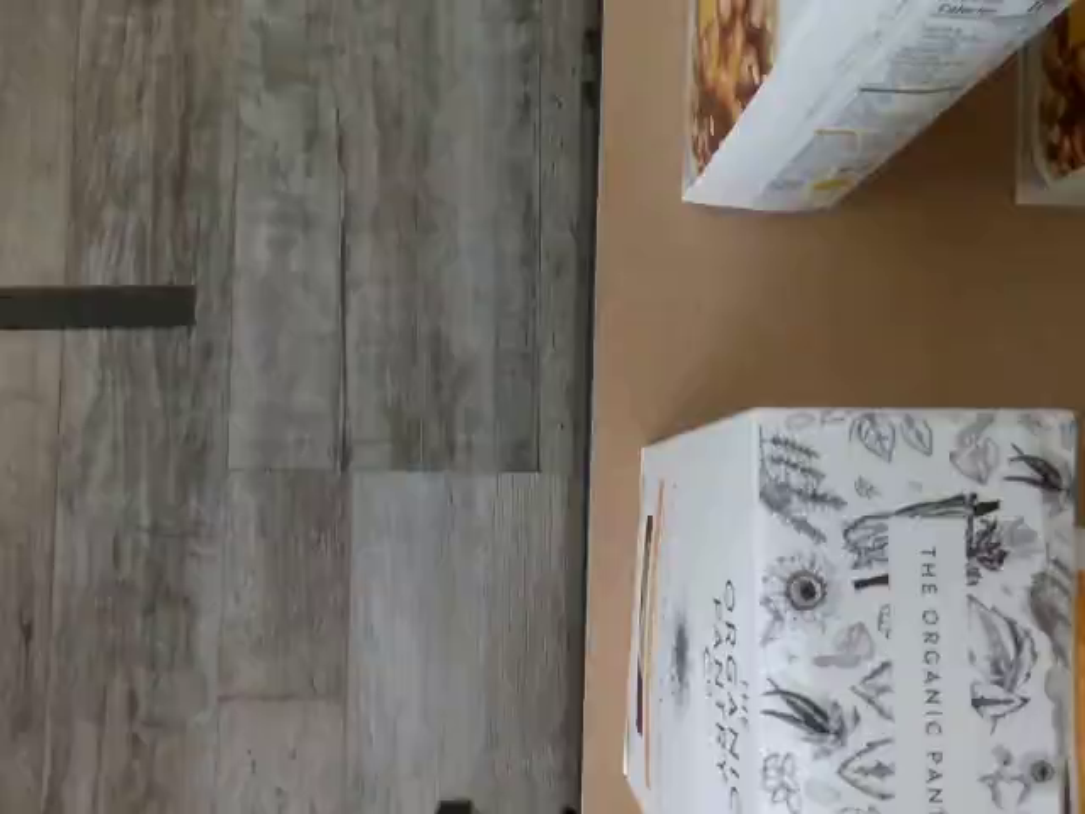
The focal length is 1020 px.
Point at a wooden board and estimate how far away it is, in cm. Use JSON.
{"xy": [283, 373], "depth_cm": 45.1}
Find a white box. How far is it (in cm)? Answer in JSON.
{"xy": [792, 660], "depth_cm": 19.1}
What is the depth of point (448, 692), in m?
0.444
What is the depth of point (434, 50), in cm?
46.9
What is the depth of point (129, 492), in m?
0.445
